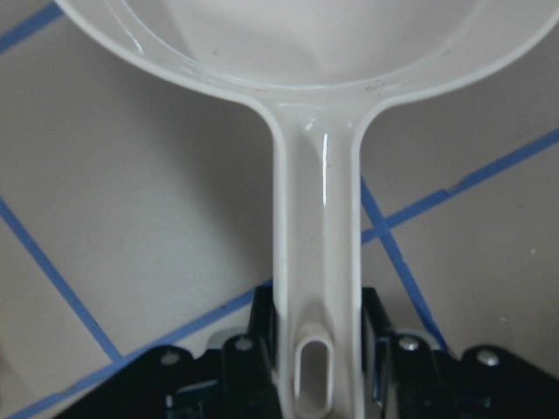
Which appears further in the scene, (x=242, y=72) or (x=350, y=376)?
(x=242, y=72)

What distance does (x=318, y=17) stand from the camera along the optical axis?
0.18 meters

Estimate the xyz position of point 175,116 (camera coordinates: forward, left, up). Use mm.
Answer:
(289, 77, 66)

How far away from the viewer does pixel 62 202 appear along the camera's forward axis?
30.0cm

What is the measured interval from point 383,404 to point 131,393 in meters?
0.06

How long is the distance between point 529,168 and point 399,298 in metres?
0.14

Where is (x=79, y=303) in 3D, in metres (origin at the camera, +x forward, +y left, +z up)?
(0.318, 0.161, -0.075)

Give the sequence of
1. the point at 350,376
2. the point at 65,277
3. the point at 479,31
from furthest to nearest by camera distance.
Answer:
1. the point at 65,277
2. the point at 479,31
3. the point at 350,376

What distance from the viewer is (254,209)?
0.996 feet

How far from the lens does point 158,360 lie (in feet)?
0.33

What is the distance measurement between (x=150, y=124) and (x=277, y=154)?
0.18m

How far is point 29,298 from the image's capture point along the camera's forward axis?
313mm

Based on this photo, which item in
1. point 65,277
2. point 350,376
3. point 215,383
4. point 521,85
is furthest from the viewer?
point 65,277

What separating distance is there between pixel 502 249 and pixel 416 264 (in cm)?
6.9

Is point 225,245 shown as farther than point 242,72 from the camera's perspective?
Yes

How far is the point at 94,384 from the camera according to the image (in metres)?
0.33

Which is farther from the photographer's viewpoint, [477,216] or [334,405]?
[477,216]

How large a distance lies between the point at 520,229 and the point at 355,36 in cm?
22.0

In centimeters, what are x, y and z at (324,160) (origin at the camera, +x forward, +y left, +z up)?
(14.2, -1.4, 1.7)

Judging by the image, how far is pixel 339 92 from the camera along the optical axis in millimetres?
150

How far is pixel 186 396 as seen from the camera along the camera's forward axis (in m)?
0.10

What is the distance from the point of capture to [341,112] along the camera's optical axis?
144 mm

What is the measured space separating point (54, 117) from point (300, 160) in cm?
22.2
